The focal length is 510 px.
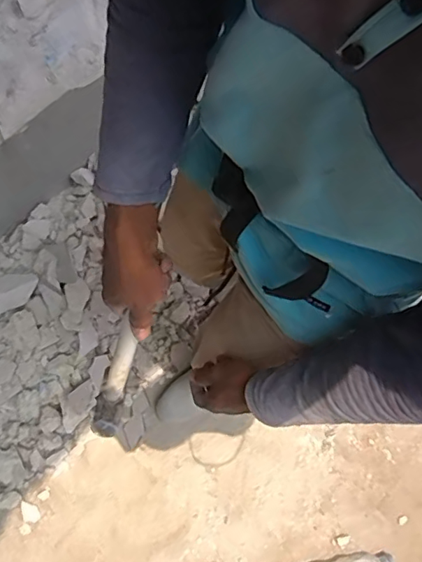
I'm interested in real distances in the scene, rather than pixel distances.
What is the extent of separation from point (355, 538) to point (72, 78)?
1.367 metres

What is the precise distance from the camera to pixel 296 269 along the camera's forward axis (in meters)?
0.486

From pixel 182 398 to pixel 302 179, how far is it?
1.136 m

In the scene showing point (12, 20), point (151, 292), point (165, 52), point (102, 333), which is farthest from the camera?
point (102, 333)

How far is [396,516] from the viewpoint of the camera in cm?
142.1

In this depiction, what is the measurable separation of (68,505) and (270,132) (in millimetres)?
1304

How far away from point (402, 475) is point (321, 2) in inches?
58.26

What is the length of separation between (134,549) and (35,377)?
1.720 feet

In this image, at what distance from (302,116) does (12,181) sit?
3.408ft

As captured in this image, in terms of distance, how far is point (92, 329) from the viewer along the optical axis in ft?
4.368

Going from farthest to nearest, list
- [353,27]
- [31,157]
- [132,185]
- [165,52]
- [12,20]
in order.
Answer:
[31,157]
[12,20]
[132,185]
[165,52]
[353,27]

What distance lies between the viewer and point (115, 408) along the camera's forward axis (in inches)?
27.97

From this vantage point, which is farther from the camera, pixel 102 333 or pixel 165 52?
pixel 102 333

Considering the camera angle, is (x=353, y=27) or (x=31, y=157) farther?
(x=31, y=157)

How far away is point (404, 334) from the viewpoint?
0.418 m

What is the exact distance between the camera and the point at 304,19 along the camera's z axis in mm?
241

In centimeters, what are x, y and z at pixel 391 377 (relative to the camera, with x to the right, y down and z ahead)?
(14.7, 7.9, 43.2)

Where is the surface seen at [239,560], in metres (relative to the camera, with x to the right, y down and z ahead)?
(0.073, 0.734, 1.360)

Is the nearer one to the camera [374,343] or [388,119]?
[388,119]

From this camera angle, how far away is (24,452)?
4.436 ft

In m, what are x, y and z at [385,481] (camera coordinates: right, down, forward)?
(0.473, 0.548, 1.440)

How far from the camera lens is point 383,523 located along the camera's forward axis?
1.422m

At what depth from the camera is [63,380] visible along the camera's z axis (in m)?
1.346
